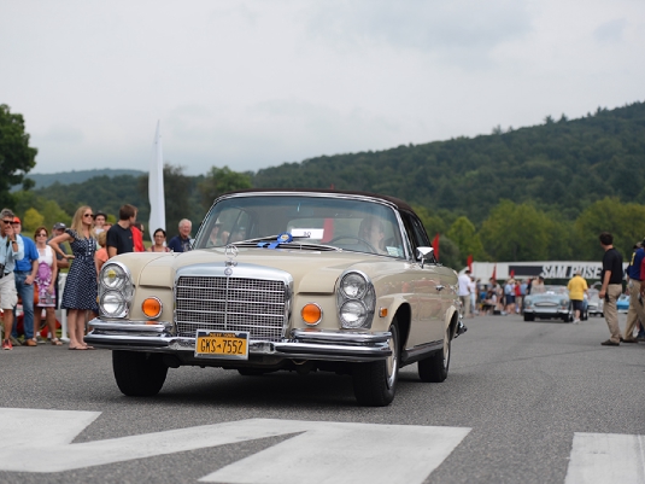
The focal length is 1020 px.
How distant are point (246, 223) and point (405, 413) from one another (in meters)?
2.32

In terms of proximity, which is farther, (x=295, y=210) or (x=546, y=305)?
(x=546, y=305)

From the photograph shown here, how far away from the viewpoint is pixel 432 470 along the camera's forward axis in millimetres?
5242

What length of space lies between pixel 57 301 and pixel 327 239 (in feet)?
27.8

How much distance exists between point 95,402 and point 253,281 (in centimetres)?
158

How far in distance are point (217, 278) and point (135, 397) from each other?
4.51 feet

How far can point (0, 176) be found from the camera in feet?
259

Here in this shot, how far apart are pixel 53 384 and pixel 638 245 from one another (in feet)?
42.1

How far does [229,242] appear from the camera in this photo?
29.2 ft

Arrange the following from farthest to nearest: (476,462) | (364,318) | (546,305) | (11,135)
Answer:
(11,135), (546,305), (364,318), (476,462)

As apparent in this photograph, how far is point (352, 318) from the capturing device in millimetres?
7482

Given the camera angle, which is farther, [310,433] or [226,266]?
[226,266]

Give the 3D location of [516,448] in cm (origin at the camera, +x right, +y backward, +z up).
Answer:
(115, -606, -123)

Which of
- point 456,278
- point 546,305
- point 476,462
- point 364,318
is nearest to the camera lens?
point 476,462

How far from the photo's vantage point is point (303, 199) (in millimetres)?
9077

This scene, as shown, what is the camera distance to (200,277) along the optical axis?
767 centimetres

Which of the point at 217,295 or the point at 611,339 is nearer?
the point at 217,295

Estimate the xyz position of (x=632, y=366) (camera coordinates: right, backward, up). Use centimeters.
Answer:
(405, -1332, -162)

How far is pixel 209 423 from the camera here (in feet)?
22.1

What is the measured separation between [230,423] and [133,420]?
665 mm

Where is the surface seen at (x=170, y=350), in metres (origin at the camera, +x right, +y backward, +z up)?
(-1.13, -7.58, -0.81)

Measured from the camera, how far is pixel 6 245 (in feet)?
46.1

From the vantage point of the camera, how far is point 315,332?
743 centimetres
